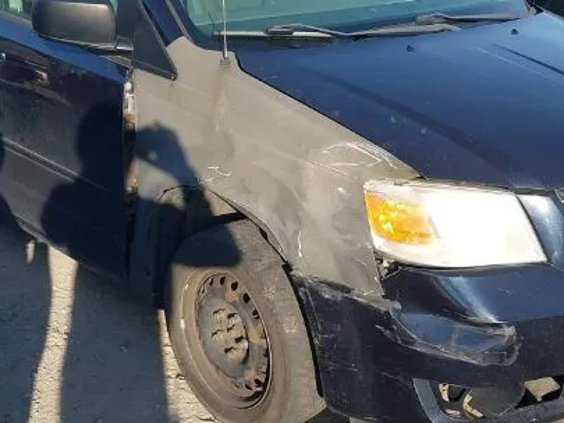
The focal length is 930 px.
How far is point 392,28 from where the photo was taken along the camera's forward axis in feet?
10.9

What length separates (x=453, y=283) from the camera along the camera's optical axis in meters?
2.49

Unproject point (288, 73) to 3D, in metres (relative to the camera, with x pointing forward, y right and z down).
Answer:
(2.89, 0.02, -0.43)

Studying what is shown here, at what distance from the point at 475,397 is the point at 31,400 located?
65.4 inches

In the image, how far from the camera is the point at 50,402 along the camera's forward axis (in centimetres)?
341

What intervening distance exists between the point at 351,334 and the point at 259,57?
0.95 meters

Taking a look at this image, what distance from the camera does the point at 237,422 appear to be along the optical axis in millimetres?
3168

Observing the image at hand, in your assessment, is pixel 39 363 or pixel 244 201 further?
pixel 39 363

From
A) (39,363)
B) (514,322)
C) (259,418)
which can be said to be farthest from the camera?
(39,363)

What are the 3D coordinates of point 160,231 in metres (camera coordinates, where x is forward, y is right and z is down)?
(3.25, -0.43, 0.07)

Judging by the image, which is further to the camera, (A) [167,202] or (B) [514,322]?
(A) [167,202]

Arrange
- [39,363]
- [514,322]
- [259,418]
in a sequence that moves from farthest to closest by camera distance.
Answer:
[39,363] → [259,418] → [514,322]

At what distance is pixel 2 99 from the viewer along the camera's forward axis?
153 inches

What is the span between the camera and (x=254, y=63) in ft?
9.63

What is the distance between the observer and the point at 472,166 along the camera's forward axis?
2544 mm

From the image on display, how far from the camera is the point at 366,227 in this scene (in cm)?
256

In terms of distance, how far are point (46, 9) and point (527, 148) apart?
5.45 ft

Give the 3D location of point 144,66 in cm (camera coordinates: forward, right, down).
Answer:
(317, -48, -50)

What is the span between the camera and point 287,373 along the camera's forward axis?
113 inches

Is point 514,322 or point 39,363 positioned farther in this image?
point 39,363

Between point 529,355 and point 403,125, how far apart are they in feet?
2.36

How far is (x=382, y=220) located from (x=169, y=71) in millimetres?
981

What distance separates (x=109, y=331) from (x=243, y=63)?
1.49 m
